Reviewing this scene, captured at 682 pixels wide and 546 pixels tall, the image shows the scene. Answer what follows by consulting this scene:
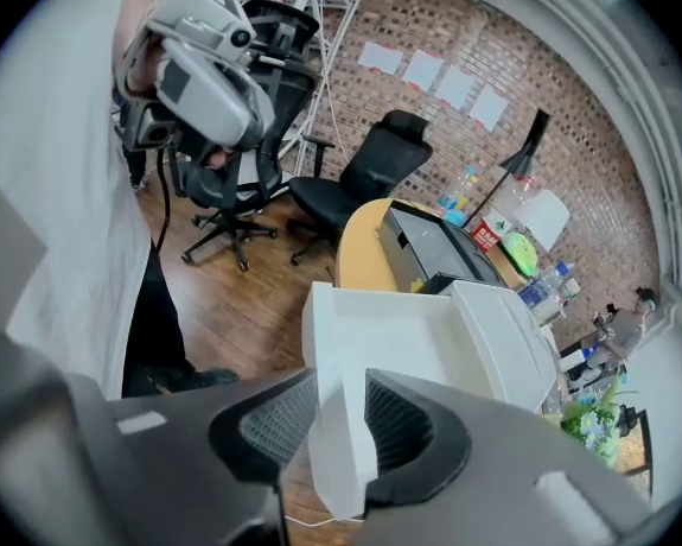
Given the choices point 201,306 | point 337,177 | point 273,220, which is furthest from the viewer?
point 337,177

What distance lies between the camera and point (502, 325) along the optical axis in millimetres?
200

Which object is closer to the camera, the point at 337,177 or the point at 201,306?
the point at 201,306

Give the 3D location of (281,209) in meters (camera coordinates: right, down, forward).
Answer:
(-0.535, -0.579, 1.539)

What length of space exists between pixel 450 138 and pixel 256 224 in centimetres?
161.1

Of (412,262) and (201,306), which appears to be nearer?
(412,262)

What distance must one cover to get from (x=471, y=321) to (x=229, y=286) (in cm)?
110.6

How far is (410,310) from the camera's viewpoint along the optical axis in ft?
0.631

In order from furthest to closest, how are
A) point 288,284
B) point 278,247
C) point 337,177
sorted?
point 337,177
point 278,247
point 288,284

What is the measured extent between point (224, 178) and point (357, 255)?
2.355ft

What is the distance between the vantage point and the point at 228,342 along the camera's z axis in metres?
0.757

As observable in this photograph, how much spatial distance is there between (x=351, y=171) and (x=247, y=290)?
1.068m

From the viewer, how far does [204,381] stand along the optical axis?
56.0 cm

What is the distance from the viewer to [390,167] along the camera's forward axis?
3.422 ft

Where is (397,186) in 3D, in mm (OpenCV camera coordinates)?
(511, -778, 1502)

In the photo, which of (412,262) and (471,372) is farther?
(412,262)

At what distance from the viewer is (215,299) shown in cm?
86.0

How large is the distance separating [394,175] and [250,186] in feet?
2.739

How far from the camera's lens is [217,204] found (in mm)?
679

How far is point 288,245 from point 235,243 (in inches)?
15.57

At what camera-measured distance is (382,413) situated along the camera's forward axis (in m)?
0.080

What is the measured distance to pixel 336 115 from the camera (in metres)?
1.264

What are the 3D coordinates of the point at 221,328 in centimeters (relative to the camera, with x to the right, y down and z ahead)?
(-61.0, 27.6, 78.4)
